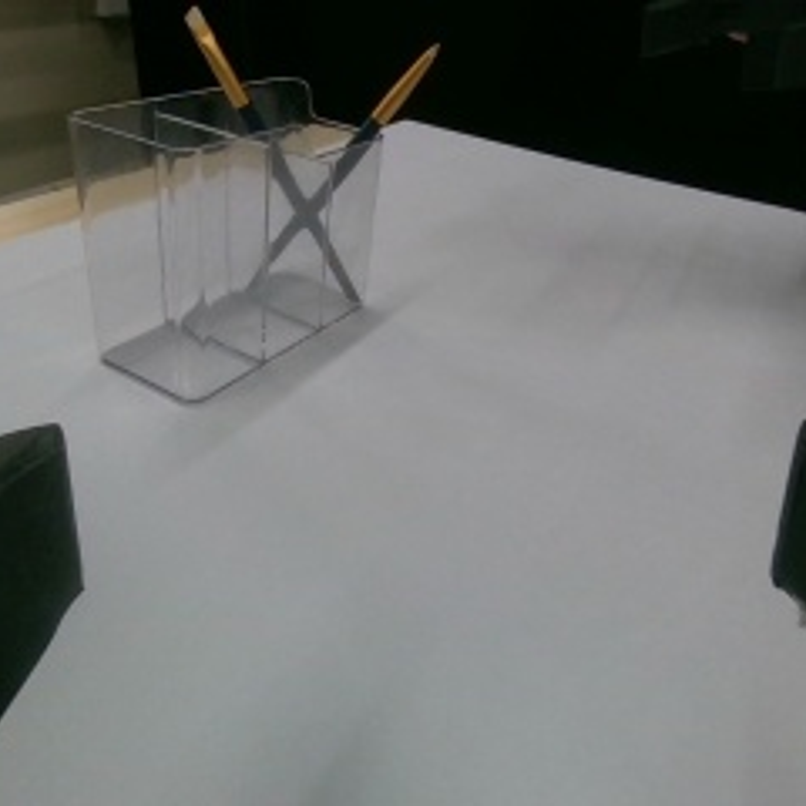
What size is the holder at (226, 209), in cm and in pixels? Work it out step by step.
Real span ≈ 12.1 cm
Opposite edges: (218, 90), (253, 366)
Span in the image = √((253 - 218)² + (366 - 90)²) = 278 px
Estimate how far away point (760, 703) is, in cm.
19.7
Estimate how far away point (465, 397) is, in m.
0.31
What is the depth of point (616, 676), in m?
0.20
